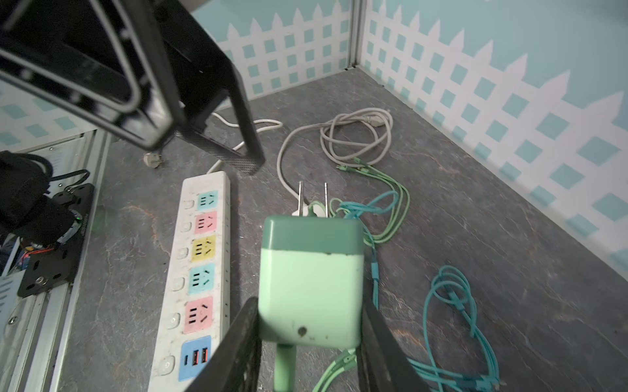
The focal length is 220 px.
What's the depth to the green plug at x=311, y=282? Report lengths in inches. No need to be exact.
Somewhere near 3 inches.
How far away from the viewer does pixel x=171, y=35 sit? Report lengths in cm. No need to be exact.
I'd say 12 centimeters.
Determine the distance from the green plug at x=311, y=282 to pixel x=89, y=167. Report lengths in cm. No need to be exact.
Around 64 centimeters, point to point.
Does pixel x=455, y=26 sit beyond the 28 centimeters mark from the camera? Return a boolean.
True
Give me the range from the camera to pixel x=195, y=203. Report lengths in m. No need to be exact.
Roughly 0.37 meters.
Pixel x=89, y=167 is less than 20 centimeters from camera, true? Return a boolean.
False
